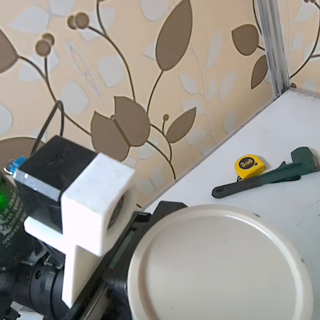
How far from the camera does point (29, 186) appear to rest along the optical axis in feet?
0.402

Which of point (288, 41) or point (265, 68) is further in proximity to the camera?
point (265, 68)

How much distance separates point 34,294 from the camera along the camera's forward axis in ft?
0.619

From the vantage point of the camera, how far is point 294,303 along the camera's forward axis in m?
0.122

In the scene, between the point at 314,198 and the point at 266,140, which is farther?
the point at 266,140

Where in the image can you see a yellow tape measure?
(247, 165)

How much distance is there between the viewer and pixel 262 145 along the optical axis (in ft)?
2.312

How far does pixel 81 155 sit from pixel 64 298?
3.35 inches

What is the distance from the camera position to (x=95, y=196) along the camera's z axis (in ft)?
0.402

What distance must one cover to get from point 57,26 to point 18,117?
7.36 inches

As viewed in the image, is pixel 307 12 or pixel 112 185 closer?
pixel 112 185

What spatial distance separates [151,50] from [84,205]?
59.9 cm

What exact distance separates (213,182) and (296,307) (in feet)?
1.869

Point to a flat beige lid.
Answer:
(220, 285)

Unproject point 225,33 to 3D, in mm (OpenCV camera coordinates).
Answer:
(162, -291, 731)

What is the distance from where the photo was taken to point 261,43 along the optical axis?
78.9 cm

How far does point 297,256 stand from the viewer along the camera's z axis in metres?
0.136

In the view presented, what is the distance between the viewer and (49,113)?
611mm

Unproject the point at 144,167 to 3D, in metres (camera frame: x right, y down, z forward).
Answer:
(-0.042, 0.022, 0.760)
